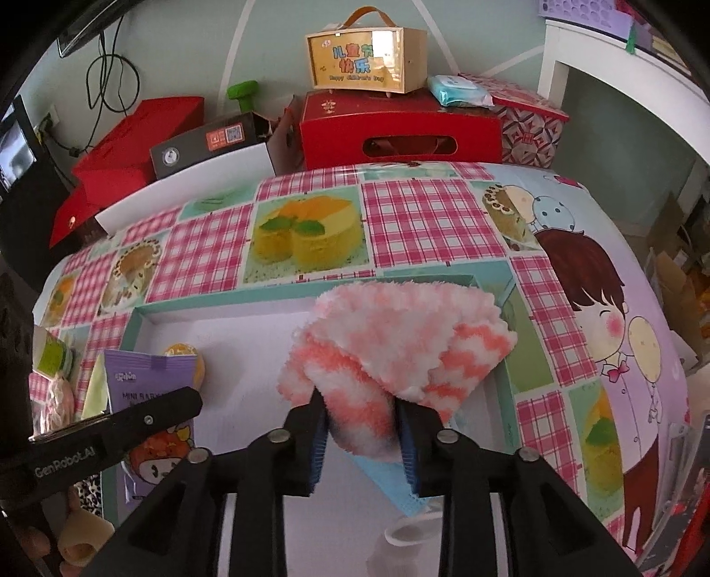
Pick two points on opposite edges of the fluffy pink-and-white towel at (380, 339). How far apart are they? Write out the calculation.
True size: about 8.8 cm
Opposite edges: (326, 291), (458, 409)
Size in the image = sqrt((458 - 326)^2 + (409 - 291)^2) = 177 px
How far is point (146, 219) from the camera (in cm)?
30.8
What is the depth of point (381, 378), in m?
0.105
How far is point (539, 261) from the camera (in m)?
0.213
